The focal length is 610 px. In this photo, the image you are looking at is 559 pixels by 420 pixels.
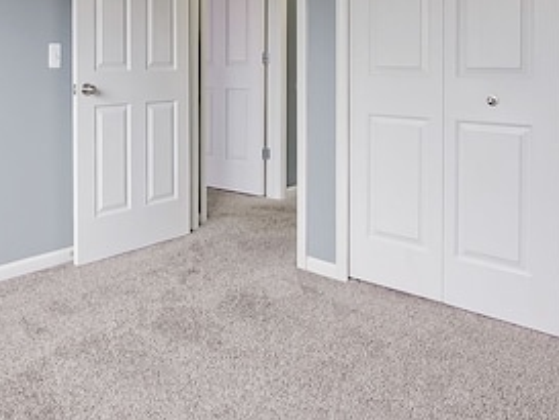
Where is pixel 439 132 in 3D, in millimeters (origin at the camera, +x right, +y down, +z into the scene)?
(690, -363, 2804)

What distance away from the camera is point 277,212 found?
458 cm

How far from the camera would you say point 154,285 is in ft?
9.85

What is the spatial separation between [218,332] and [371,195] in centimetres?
104

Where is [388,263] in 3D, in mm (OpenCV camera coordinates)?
(493, 229, 3086)

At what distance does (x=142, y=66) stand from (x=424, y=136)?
1597 mm

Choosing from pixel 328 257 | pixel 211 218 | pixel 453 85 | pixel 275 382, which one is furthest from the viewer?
pixel 211 218

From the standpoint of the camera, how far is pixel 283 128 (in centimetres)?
498

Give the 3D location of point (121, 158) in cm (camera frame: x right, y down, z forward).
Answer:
(-90, -29, 335)

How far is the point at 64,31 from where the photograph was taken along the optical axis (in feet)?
10.0

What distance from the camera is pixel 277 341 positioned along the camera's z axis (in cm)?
250

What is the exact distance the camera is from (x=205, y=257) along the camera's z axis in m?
3.47

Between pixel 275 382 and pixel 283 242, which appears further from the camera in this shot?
pixel 283 242

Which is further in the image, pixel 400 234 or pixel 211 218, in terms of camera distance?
pixel 211 218

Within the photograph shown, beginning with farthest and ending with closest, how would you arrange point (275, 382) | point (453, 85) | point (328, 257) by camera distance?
point (328, 257) → point (453, 85) → point (275, 382)

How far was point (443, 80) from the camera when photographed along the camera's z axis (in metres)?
2.75

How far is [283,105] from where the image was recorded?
494 centimetres

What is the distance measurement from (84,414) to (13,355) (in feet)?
1.70

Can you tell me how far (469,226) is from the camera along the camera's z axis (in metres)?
2.82

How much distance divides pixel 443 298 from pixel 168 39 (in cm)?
204

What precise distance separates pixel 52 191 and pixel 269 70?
231 centimetres

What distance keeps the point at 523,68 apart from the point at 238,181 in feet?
9.87
